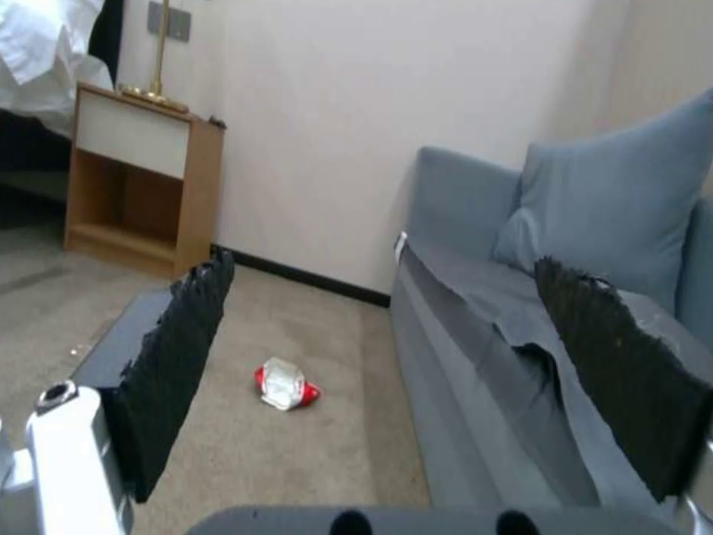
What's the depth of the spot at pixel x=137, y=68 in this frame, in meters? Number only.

1.596

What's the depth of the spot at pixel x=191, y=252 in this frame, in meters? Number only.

1.434

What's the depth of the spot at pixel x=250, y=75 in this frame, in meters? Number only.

1.610

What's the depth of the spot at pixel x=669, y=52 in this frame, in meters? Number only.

1.309

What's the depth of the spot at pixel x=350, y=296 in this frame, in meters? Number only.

1.729

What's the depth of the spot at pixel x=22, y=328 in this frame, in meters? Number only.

0.831

